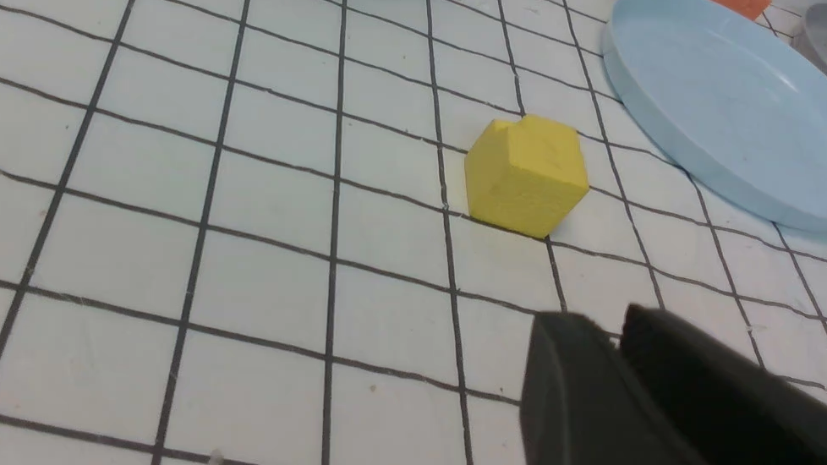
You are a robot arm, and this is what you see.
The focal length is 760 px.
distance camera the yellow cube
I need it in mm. Maybe 296 mm.
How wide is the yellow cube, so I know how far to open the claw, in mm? roughly 52 mm
